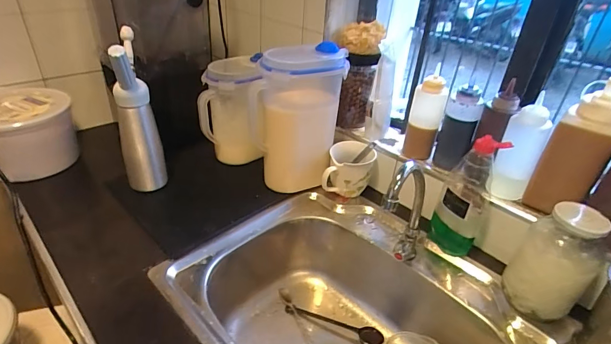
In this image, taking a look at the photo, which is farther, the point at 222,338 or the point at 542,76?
the point at 542,76

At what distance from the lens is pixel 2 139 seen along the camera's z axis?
2.280ft

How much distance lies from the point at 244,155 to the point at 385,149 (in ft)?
1.05

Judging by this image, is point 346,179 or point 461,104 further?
point 346,179

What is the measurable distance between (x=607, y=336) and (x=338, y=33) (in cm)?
66.6

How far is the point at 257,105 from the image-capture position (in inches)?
28.41

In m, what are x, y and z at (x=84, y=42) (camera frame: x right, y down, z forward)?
(-0.511, -0.299, 0.835)

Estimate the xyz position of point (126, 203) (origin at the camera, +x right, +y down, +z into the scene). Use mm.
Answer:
(-380, 67, 764)

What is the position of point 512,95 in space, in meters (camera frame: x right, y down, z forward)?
(0.347, -0.127, 0.629)

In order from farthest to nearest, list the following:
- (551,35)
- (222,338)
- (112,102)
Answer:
(112,102) → (551,35) → (222,338)

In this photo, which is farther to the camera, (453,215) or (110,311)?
(453,215)

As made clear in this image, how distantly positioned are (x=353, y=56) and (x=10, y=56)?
0.75 metres

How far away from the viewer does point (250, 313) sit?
732 mm

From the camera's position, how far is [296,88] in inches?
27.64

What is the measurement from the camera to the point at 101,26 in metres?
0.79

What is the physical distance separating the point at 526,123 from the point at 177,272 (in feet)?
2.02

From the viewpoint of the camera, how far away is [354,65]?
2.642ft

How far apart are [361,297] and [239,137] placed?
44.6cm

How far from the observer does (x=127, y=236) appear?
0.68 m

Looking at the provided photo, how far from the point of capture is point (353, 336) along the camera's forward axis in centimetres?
73.7

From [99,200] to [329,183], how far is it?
0.51 meters

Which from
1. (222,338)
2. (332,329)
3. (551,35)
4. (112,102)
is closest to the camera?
(222,338)

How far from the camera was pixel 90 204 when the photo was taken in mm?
802
